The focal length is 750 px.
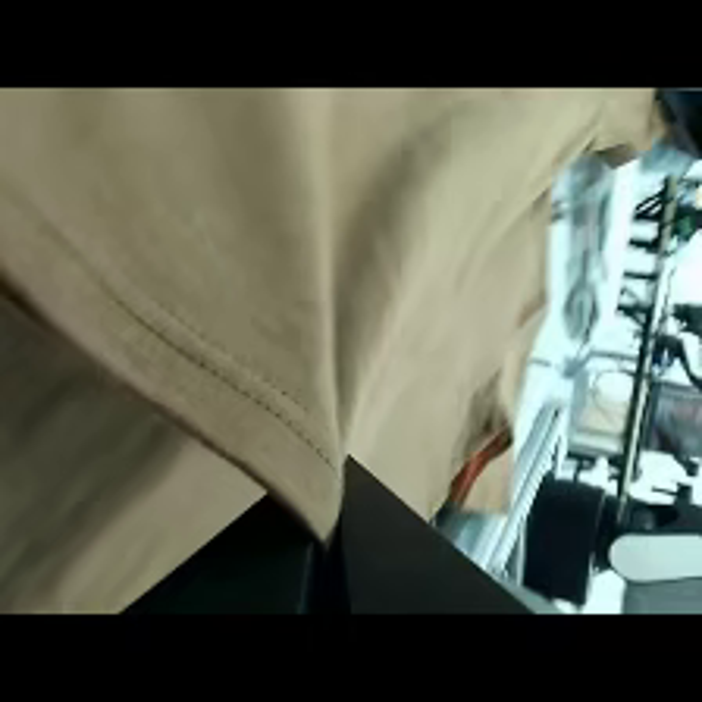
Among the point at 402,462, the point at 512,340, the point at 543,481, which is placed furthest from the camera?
the point at 543,481

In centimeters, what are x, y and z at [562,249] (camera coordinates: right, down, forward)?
(27.0, -13.1, 86.4)

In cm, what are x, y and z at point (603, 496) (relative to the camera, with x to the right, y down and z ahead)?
(30.2, 14.6, 82.3)

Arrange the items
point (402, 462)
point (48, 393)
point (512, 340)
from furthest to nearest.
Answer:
point (512, 340) → point (402, 462) → point (48, 393)

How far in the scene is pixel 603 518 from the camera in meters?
0.813

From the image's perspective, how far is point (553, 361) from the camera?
3.084 feet

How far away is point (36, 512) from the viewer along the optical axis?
0.635 feet

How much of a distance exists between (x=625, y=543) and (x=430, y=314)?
0.483m

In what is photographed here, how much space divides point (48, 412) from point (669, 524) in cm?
75.3

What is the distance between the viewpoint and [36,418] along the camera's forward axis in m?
0.185

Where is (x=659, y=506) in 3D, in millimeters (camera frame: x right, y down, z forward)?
(359, 155, 812)

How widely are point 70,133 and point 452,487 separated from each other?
461 mm

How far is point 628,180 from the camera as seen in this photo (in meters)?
1.028

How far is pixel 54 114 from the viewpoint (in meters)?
0.173

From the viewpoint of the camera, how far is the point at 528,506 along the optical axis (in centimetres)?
81.3

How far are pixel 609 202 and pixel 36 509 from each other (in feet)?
3.104

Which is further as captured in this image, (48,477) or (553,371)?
(553,371)

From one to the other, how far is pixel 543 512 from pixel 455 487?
0.286 meters

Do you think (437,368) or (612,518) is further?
(612,518)

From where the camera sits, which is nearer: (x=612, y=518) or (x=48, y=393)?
(x=48, y=393)

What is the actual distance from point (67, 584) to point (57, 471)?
35mm

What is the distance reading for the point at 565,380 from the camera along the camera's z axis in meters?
1.032

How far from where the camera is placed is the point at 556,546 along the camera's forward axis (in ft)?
2.718
